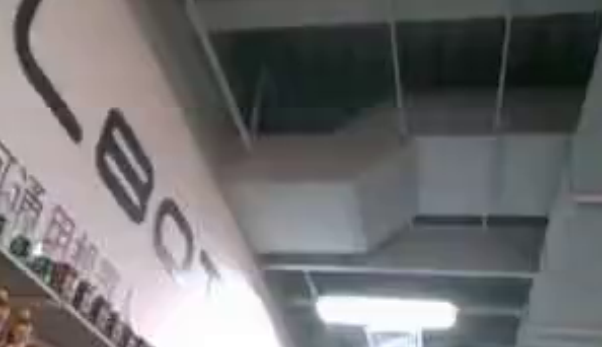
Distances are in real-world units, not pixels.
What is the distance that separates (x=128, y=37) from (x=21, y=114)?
13.92 inches

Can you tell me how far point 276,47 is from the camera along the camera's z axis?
5.737ft

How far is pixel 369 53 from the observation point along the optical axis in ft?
5.719

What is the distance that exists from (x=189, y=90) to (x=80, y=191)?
505 mm

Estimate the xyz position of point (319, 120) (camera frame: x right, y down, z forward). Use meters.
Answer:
(0.043, -0.134, 1.703)

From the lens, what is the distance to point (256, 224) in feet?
5.599

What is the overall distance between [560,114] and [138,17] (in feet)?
3.480

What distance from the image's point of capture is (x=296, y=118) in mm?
1723

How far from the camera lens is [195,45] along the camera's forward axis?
4.665ft

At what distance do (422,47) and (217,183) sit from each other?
2.200ft

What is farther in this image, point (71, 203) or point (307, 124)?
point (307, 124)

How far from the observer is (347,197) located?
157.4cm

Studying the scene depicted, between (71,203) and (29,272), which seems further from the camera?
(71,203)

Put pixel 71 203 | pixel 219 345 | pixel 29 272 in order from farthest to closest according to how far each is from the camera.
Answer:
pixel 219 345 > pixel 71 203 > pixel 29 272

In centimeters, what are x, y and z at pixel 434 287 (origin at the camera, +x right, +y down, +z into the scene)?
(44.1, 37.9, 222.7)

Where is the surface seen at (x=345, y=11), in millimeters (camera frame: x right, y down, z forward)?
(88, -330, 1360)

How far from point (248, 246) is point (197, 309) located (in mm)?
420

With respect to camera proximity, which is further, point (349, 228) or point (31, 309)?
point (349, 228)

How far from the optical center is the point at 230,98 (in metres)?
1.543

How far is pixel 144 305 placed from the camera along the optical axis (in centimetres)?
112.0

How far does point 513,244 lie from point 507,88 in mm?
506

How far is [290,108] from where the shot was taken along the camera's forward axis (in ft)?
5.734

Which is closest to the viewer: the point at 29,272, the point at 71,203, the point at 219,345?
the point at 29,272
